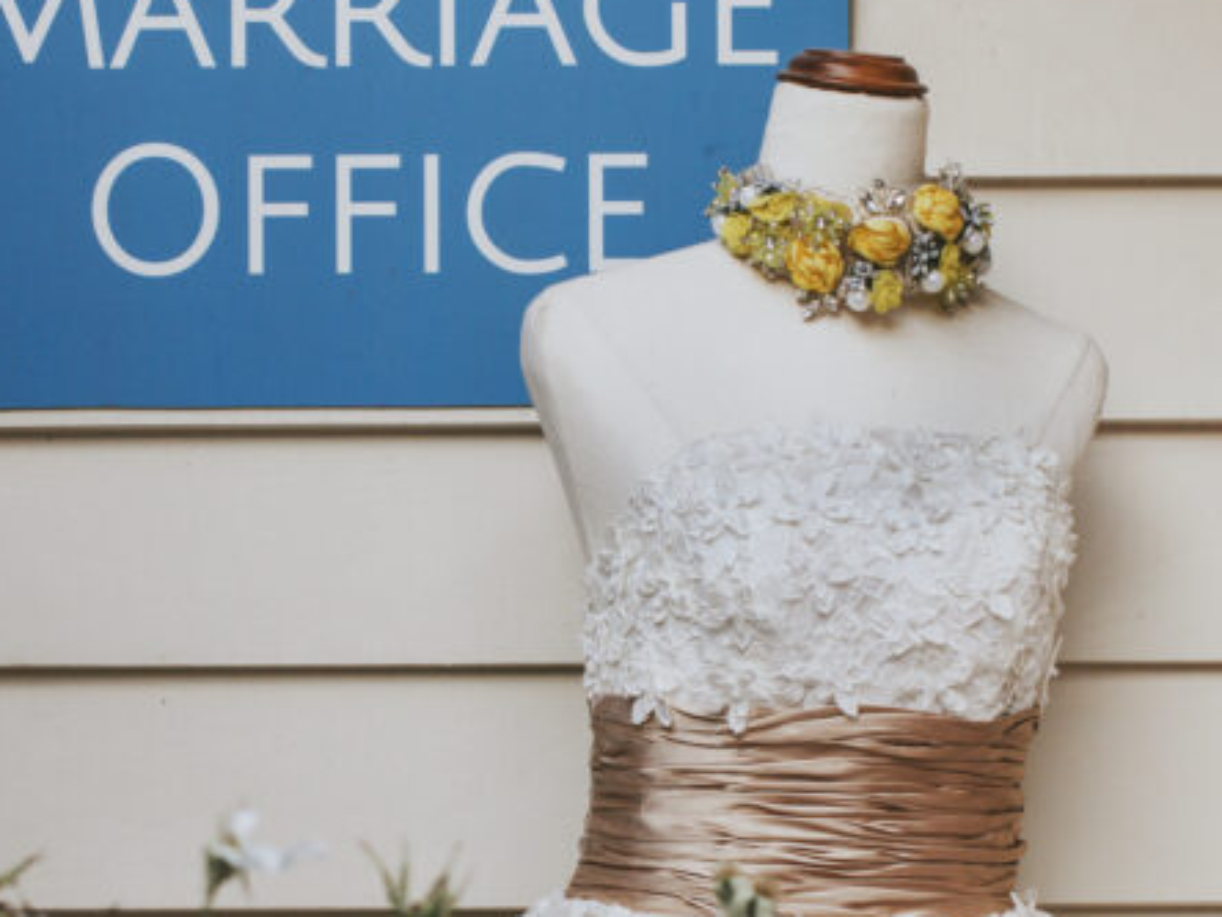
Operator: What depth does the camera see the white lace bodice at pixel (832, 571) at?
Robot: Maybe 7.2 ft.
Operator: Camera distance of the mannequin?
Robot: Around 7.4 ft.
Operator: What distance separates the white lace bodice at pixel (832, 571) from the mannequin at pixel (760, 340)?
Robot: It comes to 0.5 ft.
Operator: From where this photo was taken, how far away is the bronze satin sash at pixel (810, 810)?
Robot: I'd estimate 7.3 ft.
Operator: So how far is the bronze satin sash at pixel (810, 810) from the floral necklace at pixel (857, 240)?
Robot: Roughly 1.1 ft in a straight line.
